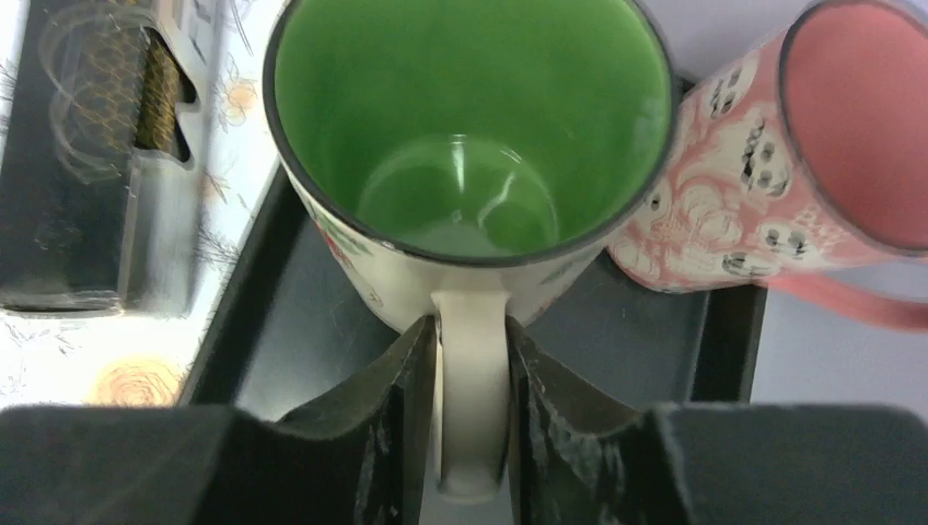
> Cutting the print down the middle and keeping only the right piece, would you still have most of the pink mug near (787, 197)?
Yes.
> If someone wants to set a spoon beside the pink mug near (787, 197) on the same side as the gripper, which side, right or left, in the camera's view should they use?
Left.
